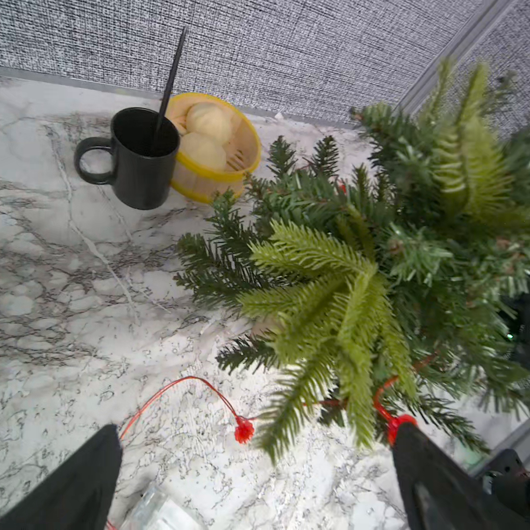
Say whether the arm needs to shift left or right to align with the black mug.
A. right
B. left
B. left
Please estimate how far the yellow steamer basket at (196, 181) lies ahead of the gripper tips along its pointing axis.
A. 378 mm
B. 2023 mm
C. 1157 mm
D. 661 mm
A. 378 mm
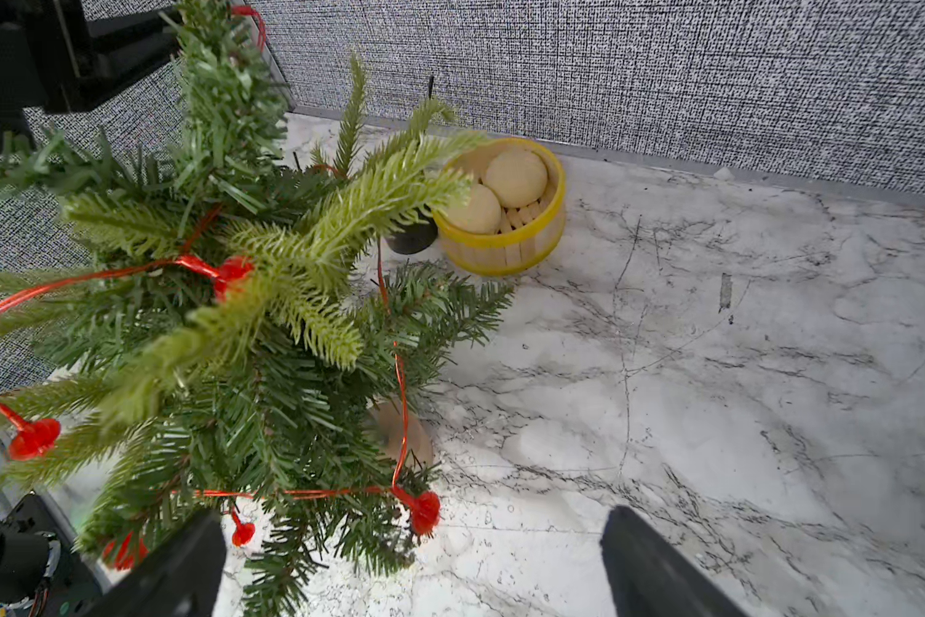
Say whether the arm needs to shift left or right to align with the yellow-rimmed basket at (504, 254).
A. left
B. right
B. right
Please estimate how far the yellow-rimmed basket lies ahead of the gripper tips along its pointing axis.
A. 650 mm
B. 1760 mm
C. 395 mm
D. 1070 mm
C. 395 mm
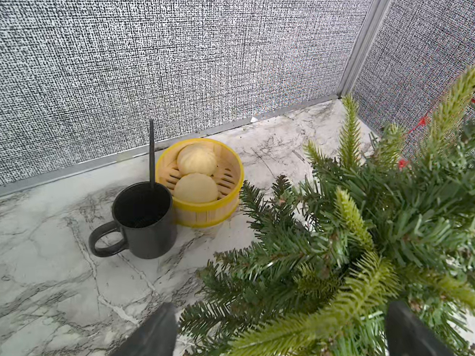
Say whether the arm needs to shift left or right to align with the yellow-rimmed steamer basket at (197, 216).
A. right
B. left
B. left
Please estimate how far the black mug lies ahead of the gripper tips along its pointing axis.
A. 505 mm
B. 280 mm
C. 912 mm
B. 280 mm
